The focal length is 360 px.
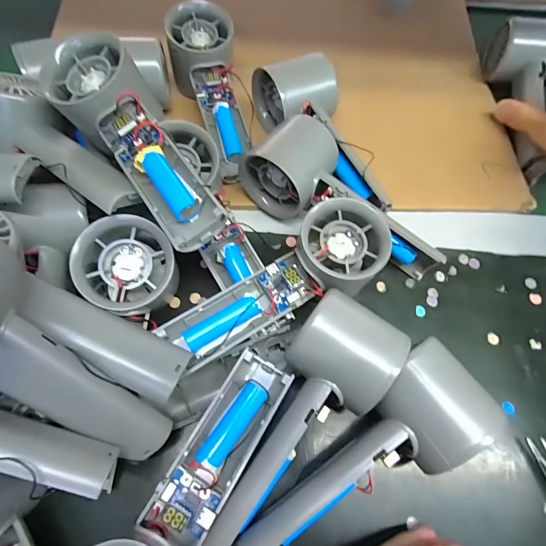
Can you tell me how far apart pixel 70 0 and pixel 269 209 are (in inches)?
13.98

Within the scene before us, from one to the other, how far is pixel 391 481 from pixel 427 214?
0.208 meters

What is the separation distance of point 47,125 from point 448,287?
12.35 inches

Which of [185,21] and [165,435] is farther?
[185,21]

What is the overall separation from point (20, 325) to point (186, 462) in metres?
0.111

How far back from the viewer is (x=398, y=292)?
272 millimetres

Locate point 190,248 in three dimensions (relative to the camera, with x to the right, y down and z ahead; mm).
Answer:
(-46, -14, 200)

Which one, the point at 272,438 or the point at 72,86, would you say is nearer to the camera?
the point at 272,438

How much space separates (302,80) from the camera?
0.928 ft

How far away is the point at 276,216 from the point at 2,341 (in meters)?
0.193

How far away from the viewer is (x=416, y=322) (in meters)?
0.263

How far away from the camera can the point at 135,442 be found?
0.653 feet

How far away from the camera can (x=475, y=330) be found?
0.261 metres

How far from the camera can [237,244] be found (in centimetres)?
25.9

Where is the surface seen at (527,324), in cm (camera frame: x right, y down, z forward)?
(18.9, 3.8, 26.5)

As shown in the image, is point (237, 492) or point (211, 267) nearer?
point (237, 492)

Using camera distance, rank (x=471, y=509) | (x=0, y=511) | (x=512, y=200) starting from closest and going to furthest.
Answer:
(x=0, y=511)
(x=471, y=509)
(x=512, y=200)

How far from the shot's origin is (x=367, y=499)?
216mm

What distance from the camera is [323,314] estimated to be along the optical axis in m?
0.206

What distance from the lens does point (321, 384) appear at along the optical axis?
0.204m

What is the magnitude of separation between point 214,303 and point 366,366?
0.329ft

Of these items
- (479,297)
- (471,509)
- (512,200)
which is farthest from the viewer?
(512,200)

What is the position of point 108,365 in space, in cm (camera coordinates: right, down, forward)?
(-8.7, 4.9, 19.0)
